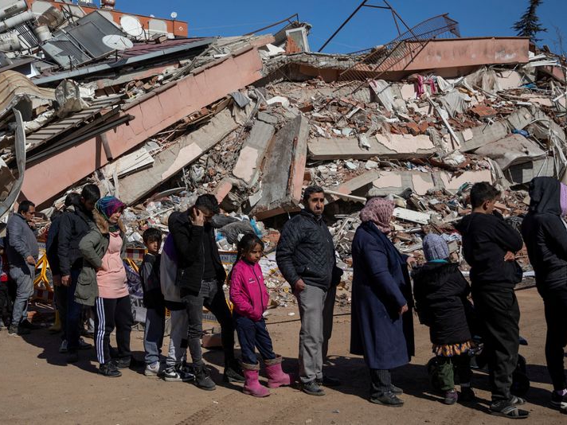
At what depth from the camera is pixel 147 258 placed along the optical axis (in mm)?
5643

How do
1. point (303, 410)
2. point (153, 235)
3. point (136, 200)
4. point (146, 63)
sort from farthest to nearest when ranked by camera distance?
point (146, 63) > point (136, 200) > point (153, 235) > point (303, 410)

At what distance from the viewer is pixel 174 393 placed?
4878 mm

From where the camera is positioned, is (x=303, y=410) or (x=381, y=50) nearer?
(x=303, y=410)

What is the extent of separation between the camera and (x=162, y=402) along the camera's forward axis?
4656 millimetres

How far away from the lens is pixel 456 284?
15.3 feet

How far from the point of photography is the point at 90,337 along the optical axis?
22.8ft

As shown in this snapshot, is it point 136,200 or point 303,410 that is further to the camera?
point 136,200

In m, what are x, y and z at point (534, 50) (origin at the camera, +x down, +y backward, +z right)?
(-5.61, -20.70, 8.69)

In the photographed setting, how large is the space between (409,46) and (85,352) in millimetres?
14365

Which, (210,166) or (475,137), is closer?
(210,166)

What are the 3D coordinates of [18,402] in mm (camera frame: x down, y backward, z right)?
(1459, -4630, -2034)

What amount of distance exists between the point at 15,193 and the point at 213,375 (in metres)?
6.27

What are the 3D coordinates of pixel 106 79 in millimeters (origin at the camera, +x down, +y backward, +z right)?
(-3265, -14730, -4336)

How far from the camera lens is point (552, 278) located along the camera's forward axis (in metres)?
4.46

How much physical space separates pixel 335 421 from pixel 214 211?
1.94 meters

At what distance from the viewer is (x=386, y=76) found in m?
17.7

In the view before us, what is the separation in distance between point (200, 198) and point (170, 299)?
899 mm

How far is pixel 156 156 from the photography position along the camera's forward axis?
42.3 feet

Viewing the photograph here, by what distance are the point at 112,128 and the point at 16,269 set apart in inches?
231

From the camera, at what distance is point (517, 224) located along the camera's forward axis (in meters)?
12.0

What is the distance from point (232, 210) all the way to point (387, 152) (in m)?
4.02

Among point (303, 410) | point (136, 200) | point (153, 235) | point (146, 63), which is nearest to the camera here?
point (303, 410)
